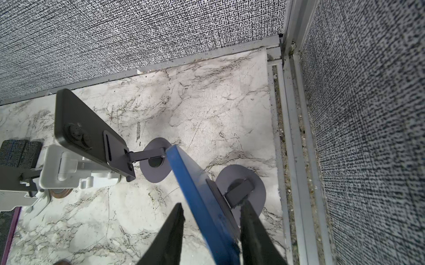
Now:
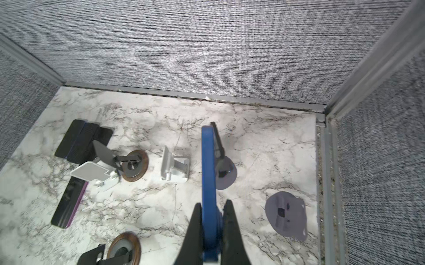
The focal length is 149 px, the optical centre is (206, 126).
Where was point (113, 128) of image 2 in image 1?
[43, 139]
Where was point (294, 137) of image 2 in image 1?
[241, 88]
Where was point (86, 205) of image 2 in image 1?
[20, 238]
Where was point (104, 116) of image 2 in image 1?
[34, 128]
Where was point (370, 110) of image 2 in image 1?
[328, 10]
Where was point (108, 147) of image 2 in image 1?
[39, 163]
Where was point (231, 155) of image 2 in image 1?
[168, 134]
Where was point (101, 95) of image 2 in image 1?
[30, 105]
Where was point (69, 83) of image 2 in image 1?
[4, 101]
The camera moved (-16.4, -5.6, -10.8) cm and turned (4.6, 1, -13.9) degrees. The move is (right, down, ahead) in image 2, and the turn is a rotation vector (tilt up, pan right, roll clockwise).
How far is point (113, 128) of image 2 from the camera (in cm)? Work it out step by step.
In image 1: (43, 139)
Lens distortion: small
Without the rotation = (43, 139) rotated by (-4.6, -1, 13.9) degrees = (38, 111)
Shift in x = 38 - 113 = -75 px
Pixels from centre = 38 - 206 = -168 px
Depth = (focal length * move right - pixels from centre * move ahead) / shift = (149 * (-16.4) - (-168) * (-10.8)) / (-75) = (-2443.6 - 1814.4) / (-75) = -4258 / (-75) = 56.8 cm
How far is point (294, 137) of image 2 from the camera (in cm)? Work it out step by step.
In image 1: (241, 88)
Lens distortion: small
Without the rotation = (241, 88) rotated by (-4.6, -1, 13.9) degrees = (244, 109)
Shift in x = 244 - 294 = -50 px
Pixels from centre = 244 - 206 = 38 px
Depth = (focal length * move right - pixels from centre * move ahead) / shift = (149 * (-16.4) - 38 * (-10.8)) / (-50) = (-2443.6 - (-410.4)) / (-50) = -2033.2 / (-50) = 40.7 cm
